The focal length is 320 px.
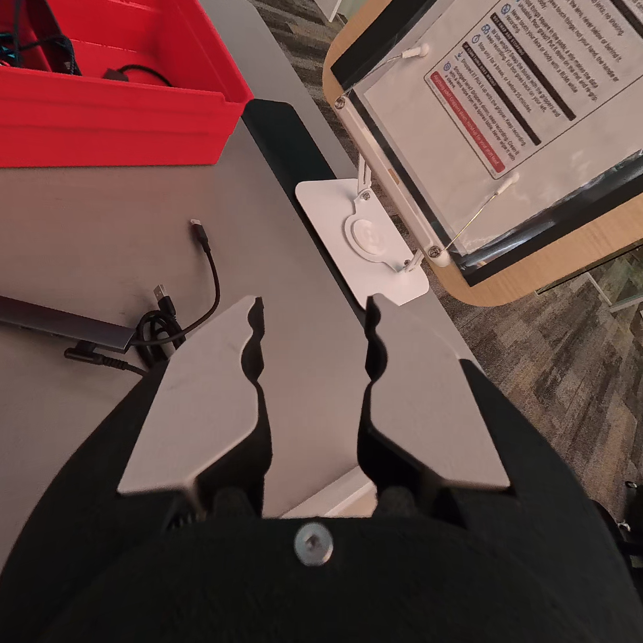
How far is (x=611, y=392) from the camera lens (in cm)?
235.2

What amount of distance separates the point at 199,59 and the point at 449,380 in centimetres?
46.2

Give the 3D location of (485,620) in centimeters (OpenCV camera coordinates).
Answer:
(2.1, 3.9, 4.3)

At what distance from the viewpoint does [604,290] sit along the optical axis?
3256 millimetres

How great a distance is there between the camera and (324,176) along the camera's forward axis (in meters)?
0.514

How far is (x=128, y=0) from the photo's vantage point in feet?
1.216

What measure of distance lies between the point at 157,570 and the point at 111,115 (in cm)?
35.3

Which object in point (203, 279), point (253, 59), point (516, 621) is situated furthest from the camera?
point (253, 59)

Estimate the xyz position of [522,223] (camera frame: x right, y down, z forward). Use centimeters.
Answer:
(17.9, -8.8, 29.2)

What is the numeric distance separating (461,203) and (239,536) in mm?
333

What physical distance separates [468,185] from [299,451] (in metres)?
0.301

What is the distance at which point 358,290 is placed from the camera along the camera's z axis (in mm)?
439

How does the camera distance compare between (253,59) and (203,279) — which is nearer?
(203,279)

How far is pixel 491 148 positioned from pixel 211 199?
29.9 centimetres

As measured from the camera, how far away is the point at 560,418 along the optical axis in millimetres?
1892

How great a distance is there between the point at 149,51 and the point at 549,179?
50.5 cm

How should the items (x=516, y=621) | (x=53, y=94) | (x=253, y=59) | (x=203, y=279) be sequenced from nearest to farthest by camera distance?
(x=516, y=621) → (x=53, y=94) → (x=203, y=279) → (x=253, y=59)

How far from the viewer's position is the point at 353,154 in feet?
6.501

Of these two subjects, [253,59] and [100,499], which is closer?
[100,499]

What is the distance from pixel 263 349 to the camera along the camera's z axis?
0.339 metres

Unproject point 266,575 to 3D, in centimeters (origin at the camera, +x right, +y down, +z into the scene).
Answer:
(-0.8, 3.7, 4.7)

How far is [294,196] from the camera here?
0.459 meters

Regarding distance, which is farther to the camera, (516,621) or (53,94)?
(53,94)
